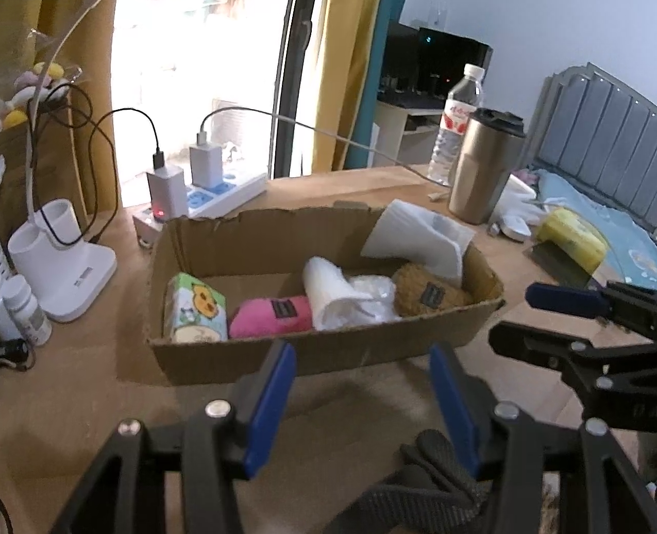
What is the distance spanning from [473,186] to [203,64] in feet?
5.018

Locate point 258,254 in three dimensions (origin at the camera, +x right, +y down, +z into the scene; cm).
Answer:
(-6.4, -1.1, 28.2)

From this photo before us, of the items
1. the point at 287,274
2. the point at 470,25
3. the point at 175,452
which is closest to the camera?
the point at 175,452

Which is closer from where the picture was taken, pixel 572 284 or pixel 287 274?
pixel 287 274

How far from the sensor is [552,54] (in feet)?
4.221

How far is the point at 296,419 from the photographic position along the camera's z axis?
0.198m

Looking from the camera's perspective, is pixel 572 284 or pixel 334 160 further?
pixel 334 160

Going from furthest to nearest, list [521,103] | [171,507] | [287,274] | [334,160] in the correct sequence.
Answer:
[521,103] > [334,160] > [287,274] > [171,507]

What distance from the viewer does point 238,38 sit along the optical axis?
47.57 inches

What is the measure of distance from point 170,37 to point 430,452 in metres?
1.808

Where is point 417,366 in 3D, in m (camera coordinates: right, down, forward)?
(0.072, 0.081, 0.242)

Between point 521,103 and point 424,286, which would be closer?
point 424,286

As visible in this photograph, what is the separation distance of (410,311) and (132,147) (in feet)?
6.559

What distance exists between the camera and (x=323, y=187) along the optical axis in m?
0.466

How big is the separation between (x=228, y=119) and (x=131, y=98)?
2.025 feet

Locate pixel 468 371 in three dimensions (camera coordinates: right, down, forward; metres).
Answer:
(0.118, 0.089, 0.240)

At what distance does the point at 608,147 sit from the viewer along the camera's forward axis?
1.360 meters

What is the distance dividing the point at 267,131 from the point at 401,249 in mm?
1184

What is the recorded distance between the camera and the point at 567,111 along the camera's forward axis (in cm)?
141.8

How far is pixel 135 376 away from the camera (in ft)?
0.655

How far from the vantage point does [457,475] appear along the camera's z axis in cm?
15.5

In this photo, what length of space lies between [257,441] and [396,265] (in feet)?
0.885

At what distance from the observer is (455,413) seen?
0.080 metres
